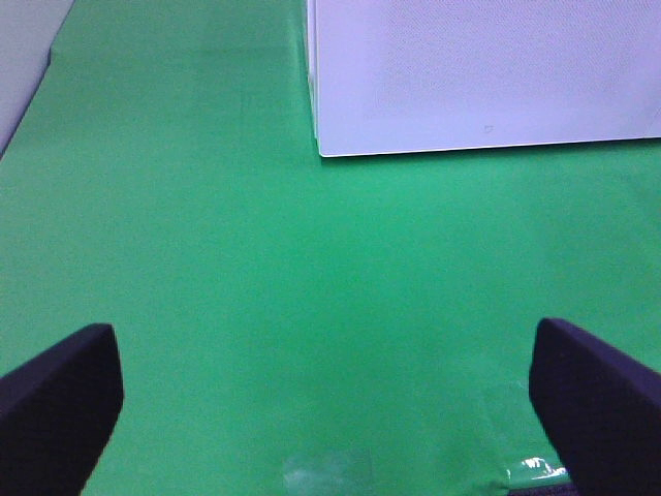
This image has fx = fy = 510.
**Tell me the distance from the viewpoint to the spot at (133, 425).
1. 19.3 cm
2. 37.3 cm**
2. 37.3 cm

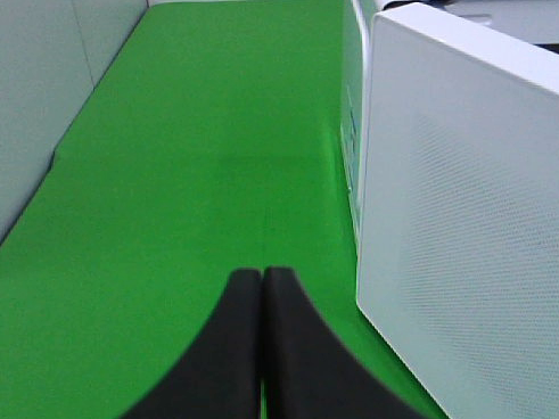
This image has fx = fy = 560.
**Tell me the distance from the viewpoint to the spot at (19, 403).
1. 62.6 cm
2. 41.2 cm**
2. 41.2 cm

